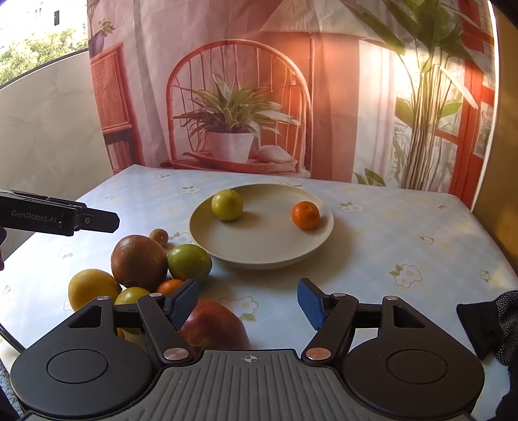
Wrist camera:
### If the photo is trimmed a little at a time from the bottom, which of the red apple or the brown fruit seen at (139,262) gets cut off first?
The red apple.

### If a sideways scanning beam hits the tangerine seen at (305,214) after the yellow-green fruit seen at (226,205), is it travelling toward the right or left?
Right.

### Suppose the yellow-green fruit seen at (226,205) and the brown fruit seen at (139,262) swapped positions. From the camera's view, which side of the yellow-green fruit seen at (226,205) would the brown fruit seen at (139,262) sit on, right or left?
Right.

### Suppose the image were accidentally flipped horizontally. Would the red apple then show up to the left or right of the tangerine seen at (305,214)?
Right.

### Were both items moved onto the same ray from the camera without changing their distances, which would be the occluded one, the red apple or the brown fruit seen at (139,262)?
The brown fruit.

